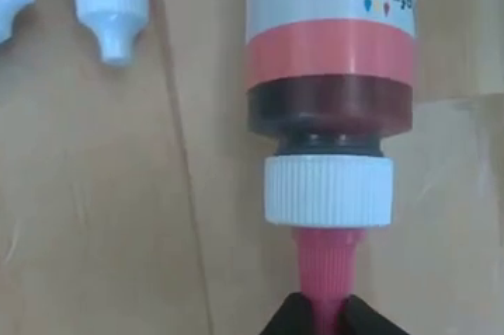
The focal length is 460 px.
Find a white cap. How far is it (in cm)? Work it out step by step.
Position in the image: (104, 4)
Edge pixels: (80, 21), (148, 21)
Size in pixels = 148 − 80 = 68 px
Actual size ≈ 1.3 cm
Depth = focal length × actual size / size in pixels = 460 × 1.3 / 68 = 8.8 cm
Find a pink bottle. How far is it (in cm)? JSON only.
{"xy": [329, 24], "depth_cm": 8.5}
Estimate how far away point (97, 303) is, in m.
0.112
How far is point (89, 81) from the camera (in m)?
0.107
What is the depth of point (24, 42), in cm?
10.3
